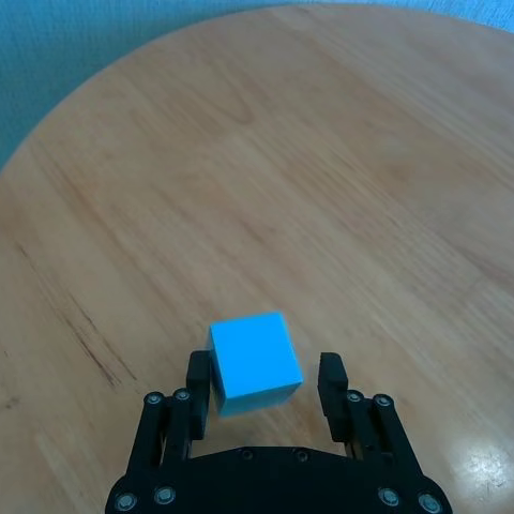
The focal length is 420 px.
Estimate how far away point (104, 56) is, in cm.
37.7
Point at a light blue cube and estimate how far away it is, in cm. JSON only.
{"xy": [257, 369], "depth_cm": 15.7}
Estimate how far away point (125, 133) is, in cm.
25.7
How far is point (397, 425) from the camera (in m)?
0.134
